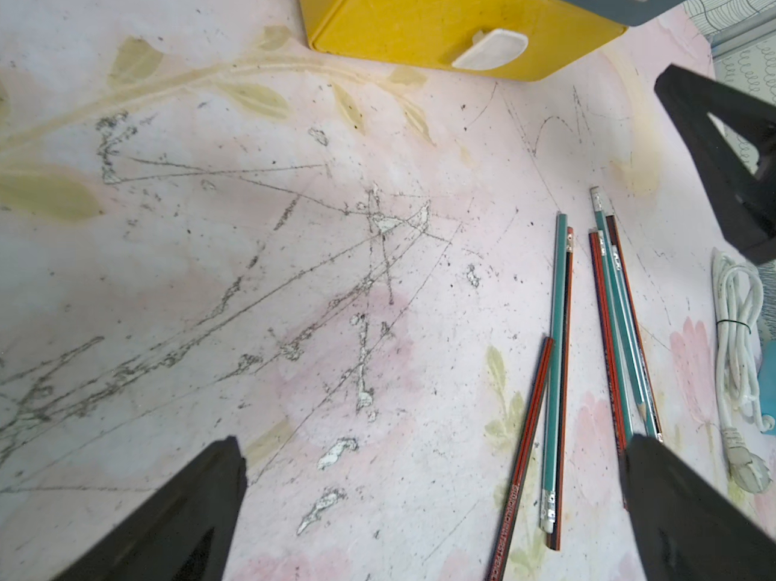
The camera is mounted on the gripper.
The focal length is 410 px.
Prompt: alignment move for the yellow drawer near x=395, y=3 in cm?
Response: 1.6 cm left, then 9.2 cm up

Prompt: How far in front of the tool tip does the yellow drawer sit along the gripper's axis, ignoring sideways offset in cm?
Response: 13.1 cm

